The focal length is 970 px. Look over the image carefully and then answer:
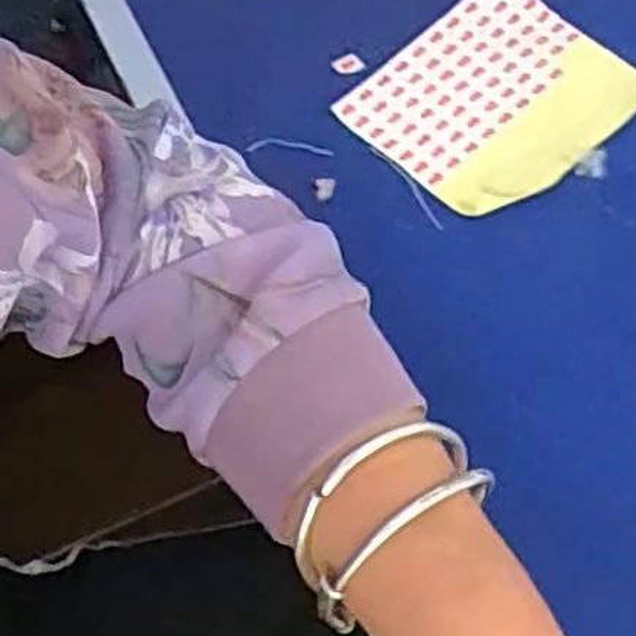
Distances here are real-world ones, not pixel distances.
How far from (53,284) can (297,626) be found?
0.955ft

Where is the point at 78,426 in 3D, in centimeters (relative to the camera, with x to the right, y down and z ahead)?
(-21.8, 9.9, 88.1)

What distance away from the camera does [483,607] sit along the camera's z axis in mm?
254

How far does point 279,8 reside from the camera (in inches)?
18.80

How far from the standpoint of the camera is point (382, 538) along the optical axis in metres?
0.273

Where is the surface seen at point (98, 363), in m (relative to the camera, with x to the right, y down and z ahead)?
(-0.195, 0.041, 0.864)

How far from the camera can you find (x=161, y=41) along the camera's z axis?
0.467 meters

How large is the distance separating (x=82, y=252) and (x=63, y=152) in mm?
31

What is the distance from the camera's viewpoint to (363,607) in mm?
270

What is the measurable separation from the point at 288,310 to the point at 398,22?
0.224m

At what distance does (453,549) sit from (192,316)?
111 millimetres

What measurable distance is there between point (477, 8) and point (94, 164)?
0.240 meters

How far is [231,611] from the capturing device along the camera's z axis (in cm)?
53.5

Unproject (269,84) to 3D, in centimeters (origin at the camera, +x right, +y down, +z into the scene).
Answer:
(-2.2, -10.9, 45.3)

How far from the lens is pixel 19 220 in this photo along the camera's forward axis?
0.929 ft

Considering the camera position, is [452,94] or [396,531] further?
[452,94]

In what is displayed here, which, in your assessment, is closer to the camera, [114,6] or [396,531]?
[396,531]

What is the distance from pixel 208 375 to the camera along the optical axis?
11.87 inches

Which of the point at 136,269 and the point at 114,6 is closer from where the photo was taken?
the point at 136,269

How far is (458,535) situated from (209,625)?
0.979 ft

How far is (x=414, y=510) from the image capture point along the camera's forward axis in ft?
0.898

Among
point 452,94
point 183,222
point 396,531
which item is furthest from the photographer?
point 452,94

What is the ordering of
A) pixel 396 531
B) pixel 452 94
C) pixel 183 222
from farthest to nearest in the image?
pixel 452 94, pixel 183 222, pixel 396 531
